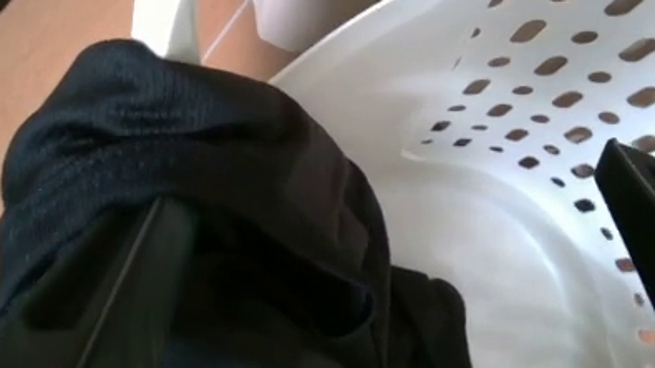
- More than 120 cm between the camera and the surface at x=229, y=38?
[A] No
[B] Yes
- A
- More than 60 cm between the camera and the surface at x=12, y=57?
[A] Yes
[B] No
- B
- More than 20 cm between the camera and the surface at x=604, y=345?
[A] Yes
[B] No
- A
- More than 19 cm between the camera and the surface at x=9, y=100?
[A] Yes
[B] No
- A
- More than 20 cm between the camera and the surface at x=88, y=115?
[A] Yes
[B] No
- B
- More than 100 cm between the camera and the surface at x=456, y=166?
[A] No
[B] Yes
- A
